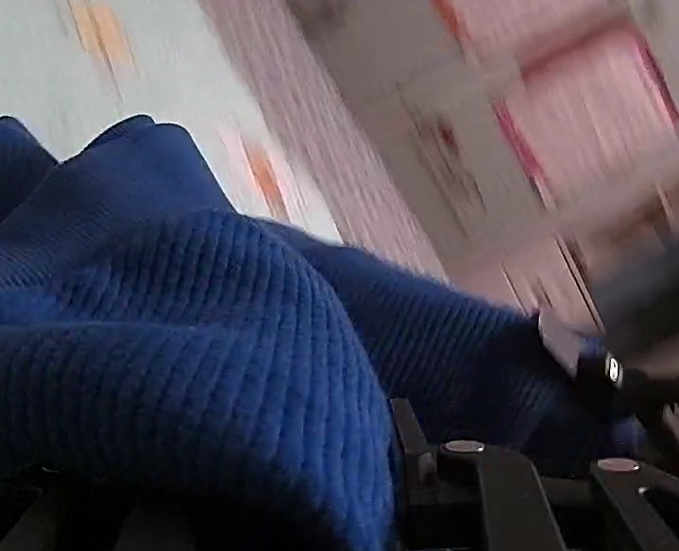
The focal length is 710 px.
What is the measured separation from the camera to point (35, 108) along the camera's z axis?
16.67 inches

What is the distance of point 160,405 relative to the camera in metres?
0.08

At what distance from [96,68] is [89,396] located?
515 millimetres

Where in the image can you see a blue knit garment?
(145, 354)

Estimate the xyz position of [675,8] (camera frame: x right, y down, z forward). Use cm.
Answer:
(132.9, -104.3, 241.9)

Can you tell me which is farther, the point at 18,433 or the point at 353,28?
the point at 353,28

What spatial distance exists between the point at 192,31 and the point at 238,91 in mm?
102

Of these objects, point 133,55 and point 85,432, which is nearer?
point 85,432

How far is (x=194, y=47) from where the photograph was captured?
2.596 ft

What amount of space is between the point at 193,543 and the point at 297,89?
1198mm

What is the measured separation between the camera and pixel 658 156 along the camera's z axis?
2.61 metres

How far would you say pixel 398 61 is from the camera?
2643mm

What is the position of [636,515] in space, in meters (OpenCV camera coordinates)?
(0.036, 0.030, 0.078)

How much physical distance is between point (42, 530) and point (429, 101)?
272.0 centimetres

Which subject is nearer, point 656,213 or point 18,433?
point 18,433

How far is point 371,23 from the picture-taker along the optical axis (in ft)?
8.56

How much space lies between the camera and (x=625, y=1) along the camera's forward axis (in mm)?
2446

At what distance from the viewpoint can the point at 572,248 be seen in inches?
112.66
